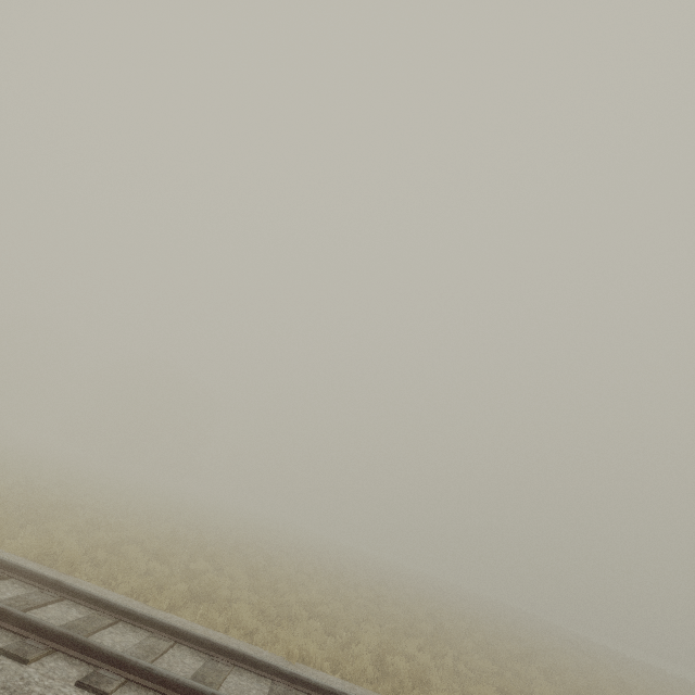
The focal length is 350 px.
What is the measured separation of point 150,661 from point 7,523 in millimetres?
8718

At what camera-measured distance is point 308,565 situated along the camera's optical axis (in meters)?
20.7

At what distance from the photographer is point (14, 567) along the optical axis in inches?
247

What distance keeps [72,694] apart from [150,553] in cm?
931

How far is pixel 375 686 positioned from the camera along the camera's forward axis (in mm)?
7801

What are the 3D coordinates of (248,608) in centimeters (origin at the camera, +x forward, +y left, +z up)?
(902, 258, -678)

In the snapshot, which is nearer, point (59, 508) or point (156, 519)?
point (59, 508)

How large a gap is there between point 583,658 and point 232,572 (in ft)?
74.0

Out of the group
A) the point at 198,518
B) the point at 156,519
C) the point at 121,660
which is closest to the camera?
the point at 121,660

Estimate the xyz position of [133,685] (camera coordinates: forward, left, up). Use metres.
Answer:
(4.49, 2.77, -4.37)

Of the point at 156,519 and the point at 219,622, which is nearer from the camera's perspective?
the point at 219,622

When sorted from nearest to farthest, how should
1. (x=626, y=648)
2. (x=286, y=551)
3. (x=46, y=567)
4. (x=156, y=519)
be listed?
(x=46, y=567) → (x=156, y=519) → (x=286, y=551) → (x=626, y=648)

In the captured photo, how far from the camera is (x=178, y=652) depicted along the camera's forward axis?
5.70m

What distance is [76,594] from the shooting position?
6148 mm

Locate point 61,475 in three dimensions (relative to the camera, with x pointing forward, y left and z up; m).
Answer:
(24.02, 19.78, -8.82)

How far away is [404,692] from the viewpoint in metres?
7.81

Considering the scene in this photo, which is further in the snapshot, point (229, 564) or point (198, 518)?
point (198, 518)

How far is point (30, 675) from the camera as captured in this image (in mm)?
4066

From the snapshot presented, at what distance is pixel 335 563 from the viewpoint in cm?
2614

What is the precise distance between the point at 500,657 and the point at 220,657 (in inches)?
526

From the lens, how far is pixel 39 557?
8.19 meters
